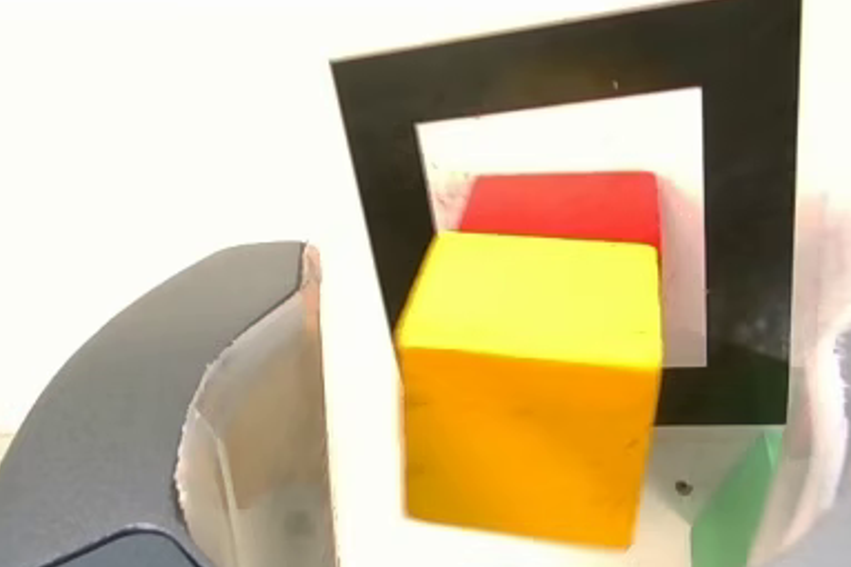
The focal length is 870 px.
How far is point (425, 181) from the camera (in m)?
0.210
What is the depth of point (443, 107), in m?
0.200
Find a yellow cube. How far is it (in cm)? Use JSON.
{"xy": [529, 336], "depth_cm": 13.8}
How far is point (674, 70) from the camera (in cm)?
18.1
